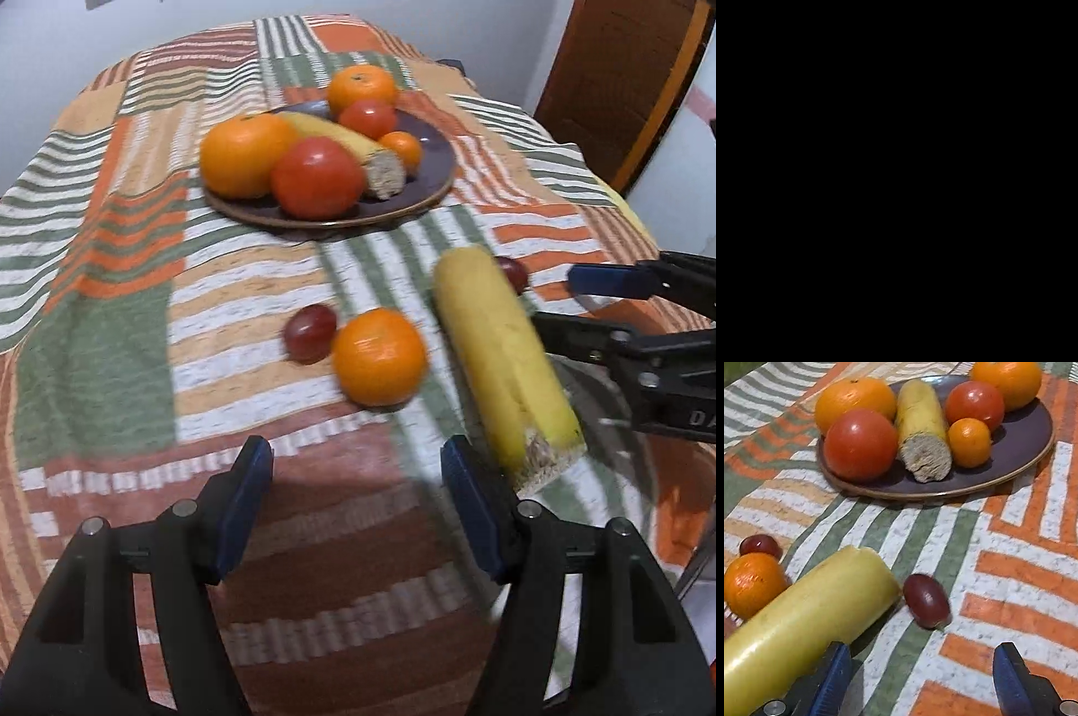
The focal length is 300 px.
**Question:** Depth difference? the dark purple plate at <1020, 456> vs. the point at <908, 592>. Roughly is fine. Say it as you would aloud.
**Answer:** Five centimetres.

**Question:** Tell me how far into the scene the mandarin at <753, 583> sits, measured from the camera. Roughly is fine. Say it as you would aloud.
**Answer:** Fourteen centimetres.

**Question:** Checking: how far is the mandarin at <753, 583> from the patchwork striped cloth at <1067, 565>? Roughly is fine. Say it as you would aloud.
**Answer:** Sixteen centimetres.

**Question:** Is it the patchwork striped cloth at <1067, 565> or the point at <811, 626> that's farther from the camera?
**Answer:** The patchwork striped cloth at <1067, 565>.

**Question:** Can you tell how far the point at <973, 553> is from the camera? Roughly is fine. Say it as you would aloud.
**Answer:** Fifteen centimetres.

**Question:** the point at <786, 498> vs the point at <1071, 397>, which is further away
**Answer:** The point at <1071, 397>.

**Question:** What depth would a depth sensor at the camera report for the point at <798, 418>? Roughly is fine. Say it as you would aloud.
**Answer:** Thirty-one centimetres.

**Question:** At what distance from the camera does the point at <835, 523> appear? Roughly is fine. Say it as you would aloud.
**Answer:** Nineteen centimetres.

